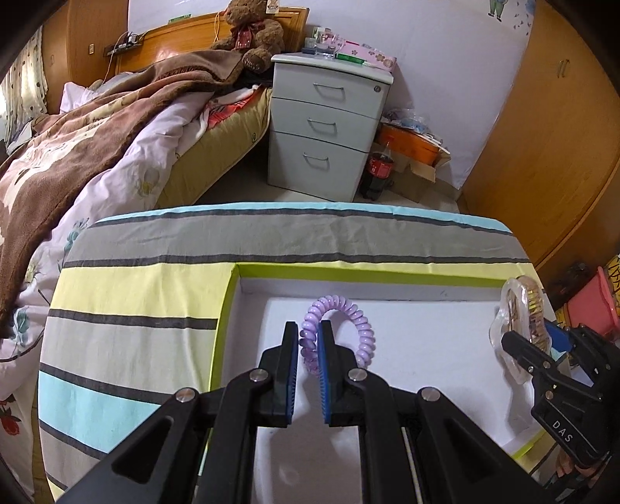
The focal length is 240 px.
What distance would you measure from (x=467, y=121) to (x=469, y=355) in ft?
4.221

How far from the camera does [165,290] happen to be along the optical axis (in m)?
0.149

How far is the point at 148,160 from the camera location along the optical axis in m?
0.347

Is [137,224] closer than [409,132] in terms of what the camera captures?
Yes

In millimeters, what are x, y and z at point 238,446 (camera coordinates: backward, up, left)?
(-42, -42, 16)

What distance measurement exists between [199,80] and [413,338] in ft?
2.745

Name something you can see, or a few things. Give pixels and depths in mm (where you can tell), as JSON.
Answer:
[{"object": "hair tie", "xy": [337, 333]}, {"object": "tabletop", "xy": [140, 287], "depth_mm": 148}]

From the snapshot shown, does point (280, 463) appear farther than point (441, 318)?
No

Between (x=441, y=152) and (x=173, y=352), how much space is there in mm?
1173

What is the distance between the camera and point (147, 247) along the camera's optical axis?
0.552ft

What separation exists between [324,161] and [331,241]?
2.487ft

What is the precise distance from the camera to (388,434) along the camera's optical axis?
4.6 cm

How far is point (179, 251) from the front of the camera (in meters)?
0.170

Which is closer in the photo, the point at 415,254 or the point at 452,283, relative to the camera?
the point at 452,283

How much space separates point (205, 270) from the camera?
16.4 cm

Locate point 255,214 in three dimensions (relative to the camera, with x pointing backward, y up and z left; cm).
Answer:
(-20.2, 4.5, 4.5)

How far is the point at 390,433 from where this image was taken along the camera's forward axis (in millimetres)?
46

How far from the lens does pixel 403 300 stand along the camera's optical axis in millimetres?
171
